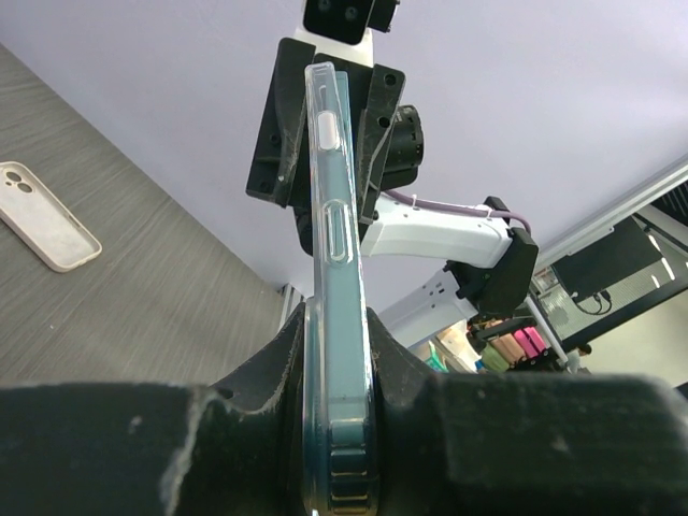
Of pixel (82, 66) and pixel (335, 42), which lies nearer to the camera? pixel (335, 42)
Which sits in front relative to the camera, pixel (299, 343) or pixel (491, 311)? pixel (299, 343)
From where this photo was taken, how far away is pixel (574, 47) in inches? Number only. 26.9
